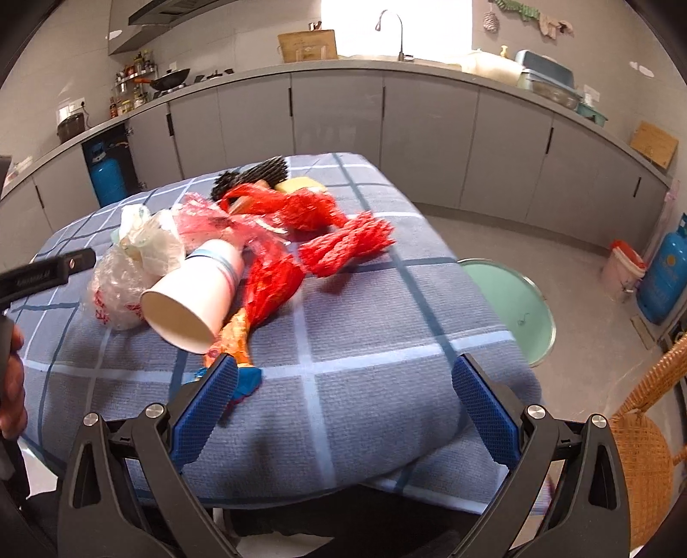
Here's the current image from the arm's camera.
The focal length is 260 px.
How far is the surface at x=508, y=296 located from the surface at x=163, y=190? about 74cm
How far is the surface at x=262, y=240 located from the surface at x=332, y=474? about 20cm
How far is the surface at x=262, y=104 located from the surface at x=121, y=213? about 98cm
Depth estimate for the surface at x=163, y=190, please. about 45cm
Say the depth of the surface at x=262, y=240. about 23cm
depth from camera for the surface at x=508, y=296 about 44cm
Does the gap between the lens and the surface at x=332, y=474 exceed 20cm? no
